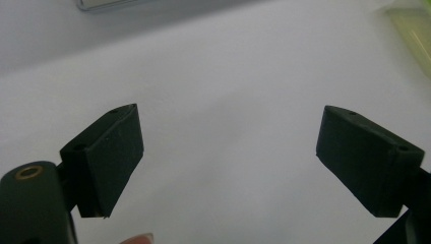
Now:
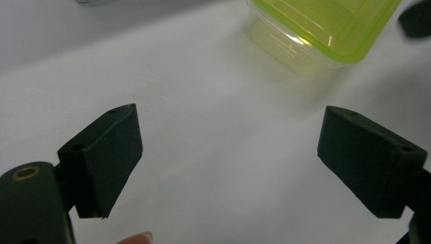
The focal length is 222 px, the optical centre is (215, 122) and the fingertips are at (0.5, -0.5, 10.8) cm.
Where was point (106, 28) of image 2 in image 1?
[107, 35]
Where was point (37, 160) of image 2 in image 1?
[39, 159]
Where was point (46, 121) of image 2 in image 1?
[45, 121]
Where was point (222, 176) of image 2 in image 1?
[218, 177]
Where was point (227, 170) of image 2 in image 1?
[223, 171]
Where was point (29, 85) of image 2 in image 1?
[30, 87]
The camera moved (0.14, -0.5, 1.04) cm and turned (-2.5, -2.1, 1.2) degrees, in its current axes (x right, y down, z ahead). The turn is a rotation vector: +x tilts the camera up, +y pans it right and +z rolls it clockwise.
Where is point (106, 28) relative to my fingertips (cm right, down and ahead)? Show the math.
In image 1: (107, 35)
Lens distortion: small
With the camera's turn undone = (107, 35) rotated by (2.5, 2.1, -1.2) degrees = (113, 27)
Parallax in x = 113 - 106 = 7 px, too small to triangulate
Depth by eye ≈ 19.7 cm
Right of the camera = (x - centre x) × depth / focal length = (106 - 215) × 19.7 / 222 = -9.7 cm
Down from the camera = (y - centre y) × depth / focal length = (28 - 122) × 19.7 / 222 = -8.3 cm
Offset = (right, down, depth) - fingertips = (-9.7, -8.3, 19.7) - (0.5, -0.5, 10.8) = (-10.2, -7.8, 8.9) cm
Between the fingers? no
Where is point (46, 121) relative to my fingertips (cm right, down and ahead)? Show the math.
In image 1: (45, 121)
Lens distortion: small, but the shift is too small to rely on once the turn is undone
Depth by eye ≈ 16.1 cm
Right of the camera ≈ -12.5 cm
Down from the camera ≈ -0.1 cm
Offset = (right, down, depth) - fingertips = (-12.5, -0.1, 16.1) - (0.5, -0.5, 10.8) = (-13.0, 0.4, 5.3) cm
Between the fingers? no
